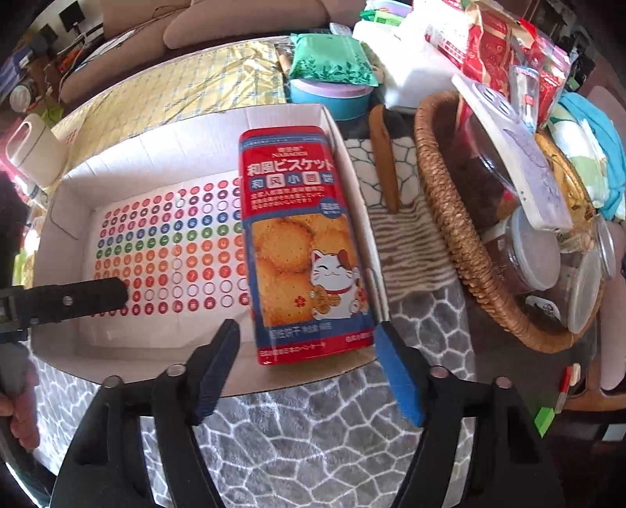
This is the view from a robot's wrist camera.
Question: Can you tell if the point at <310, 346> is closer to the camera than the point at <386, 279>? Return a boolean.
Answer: True

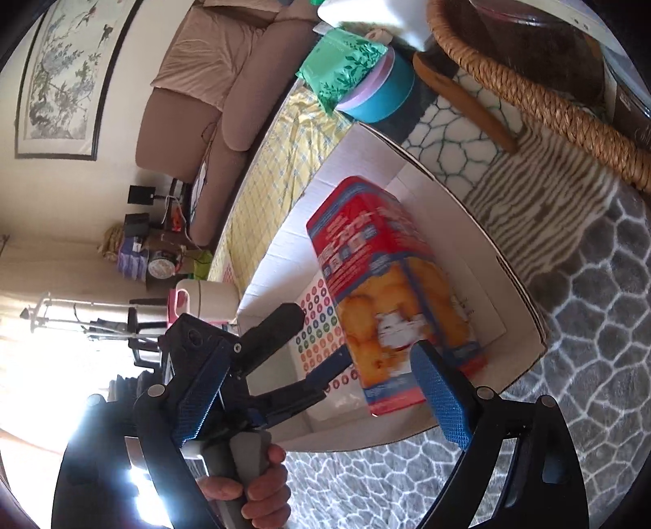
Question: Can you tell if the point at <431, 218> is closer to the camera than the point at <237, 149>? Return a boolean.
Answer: True

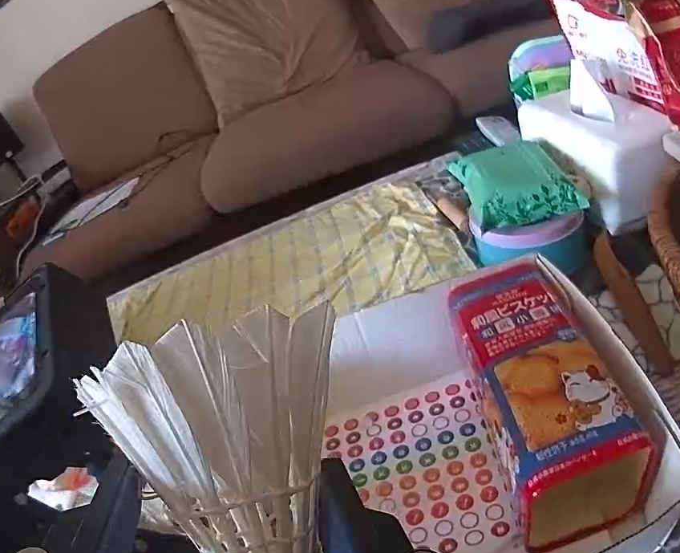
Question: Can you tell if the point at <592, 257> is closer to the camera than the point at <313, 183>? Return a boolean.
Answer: True

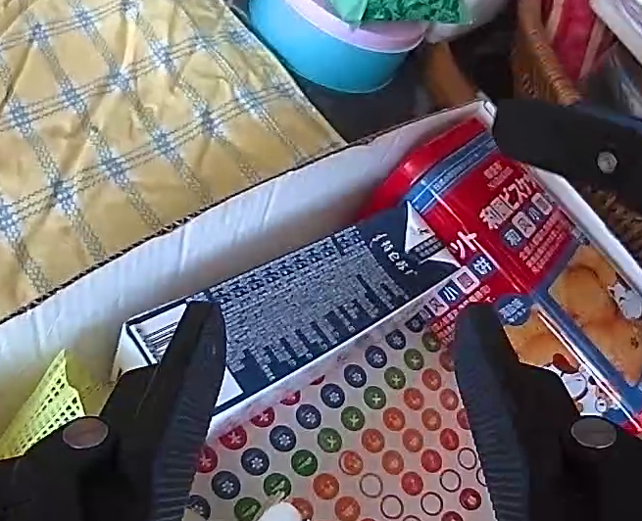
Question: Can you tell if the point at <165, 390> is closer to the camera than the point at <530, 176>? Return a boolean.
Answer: True

